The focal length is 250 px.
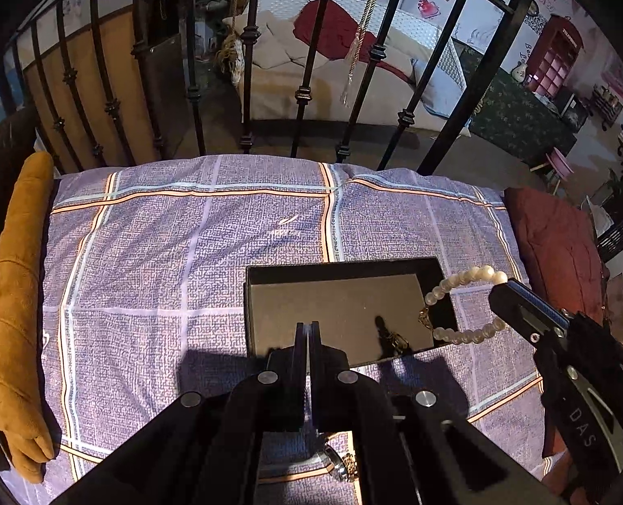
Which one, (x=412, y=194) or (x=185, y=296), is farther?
(x=412, y=194)

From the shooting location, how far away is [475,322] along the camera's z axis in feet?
0.861

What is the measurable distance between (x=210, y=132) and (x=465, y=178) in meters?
1.494

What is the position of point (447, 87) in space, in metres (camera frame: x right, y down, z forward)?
(0.669, -0.826, 0.894)

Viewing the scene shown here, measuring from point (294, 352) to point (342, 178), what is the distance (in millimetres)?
286

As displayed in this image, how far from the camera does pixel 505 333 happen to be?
25.8cm

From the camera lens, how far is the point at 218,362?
0.196 metres

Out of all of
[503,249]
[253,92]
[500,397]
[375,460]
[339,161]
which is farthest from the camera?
[253,92]

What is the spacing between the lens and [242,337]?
0.699 feet

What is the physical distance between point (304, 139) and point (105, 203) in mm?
1079

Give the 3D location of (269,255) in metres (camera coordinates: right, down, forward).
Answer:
(-0.044, 0.003, 0.256)

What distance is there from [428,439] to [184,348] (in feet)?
0.695

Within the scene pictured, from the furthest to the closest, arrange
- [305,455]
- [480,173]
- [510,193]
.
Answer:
[480,173], [510,193], [305,455]

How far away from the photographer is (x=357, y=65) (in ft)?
2.972

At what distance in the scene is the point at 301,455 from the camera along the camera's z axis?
0.551ft

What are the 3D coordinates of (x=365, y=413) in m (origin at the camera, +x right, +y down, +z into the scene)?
(0.016, 0.046, 0.059)

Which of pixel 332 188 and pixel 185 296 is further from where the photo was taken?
pixel 332 188

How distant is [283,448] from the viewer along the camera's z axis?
0.168 m

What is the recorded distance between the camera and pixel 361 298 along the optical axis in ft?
0.835

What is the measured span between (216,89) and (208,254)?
163.9 cm

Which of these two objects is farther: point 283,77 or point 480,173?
point 480,173

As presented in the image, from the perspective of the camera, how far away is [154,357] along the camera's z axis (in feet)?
0.595

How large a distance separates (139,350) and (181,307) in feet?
0.209
